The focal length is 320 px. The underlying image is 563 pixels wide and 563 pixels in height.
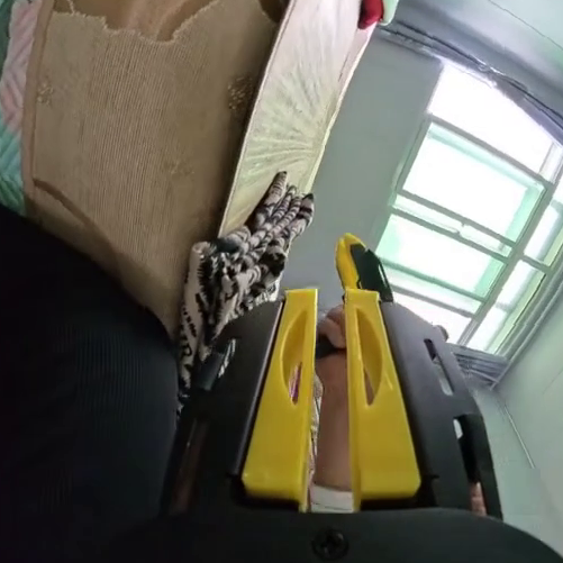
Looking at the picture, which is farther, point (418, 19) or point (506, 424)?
point (506, 424)

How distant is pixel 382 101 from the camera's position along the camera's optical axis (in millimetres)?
2325

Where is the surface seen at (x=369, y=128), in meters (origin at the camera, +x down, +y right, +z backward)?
(-1.299, 0.701, -2.443)

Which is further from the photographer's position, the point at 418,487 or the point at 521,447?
the point at 521,447

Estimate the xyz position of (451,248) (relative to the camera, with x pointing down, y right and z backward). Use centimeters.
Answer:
(-34.5, 167.9, -286.6)

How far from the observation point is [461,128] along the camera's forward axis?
2.310 metres

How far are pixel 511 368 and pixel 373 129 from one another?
3173 millimetres

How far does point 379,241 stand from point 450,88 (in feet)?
5.038

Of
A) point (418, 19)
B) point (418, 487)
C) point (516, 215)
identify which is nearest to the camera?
point (418, 487)

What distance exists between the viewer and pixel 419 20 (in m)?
1.873

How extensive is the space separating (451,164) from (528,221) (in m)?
1.053

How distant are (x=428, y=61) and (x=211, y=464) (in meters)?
3.014

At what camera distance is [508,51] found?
1.738 meters

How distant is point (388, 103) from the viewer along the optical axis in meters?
2.324

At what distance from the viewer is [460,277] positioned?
9.776ft

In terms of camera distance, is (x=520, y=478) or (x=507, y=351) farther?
(x=507, y=351)

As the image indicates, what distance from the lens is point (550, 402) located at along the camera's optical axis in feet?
7.638

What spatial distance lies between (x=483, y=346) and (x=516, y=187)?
1970mm

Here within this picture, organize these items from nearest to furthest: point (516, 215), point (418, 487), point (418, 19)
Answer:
point (418, 487) < point (418, 19) < point (516, 215)

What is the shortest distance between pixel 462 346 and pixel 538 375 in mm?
969

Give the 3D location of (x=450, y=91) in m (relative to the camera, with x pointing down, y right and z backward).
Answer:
(-1.657, 1.370, -2.189)

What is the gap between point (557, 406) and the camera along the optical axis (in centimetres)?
220.1

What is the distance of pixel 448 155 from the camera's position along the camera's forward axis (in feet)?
8.046
